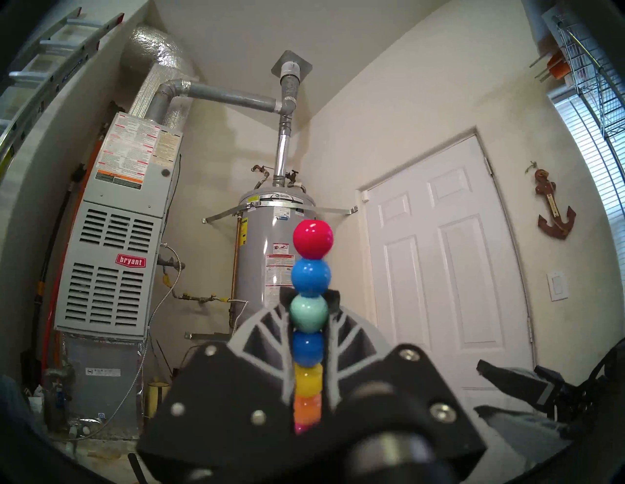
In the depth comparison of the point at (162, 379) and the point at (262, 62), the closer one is the point at (162, 379).
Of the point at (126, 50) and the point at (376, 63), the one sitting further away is the point at (376, 63).
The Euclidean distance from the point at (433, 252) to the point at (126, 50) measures 2.46 meters.
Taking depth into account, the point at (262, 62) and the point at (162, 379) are 2.57 meters apart.
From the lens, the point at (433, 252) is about 1.26 meters away.
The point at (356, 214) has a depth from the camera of 1.71 meters.
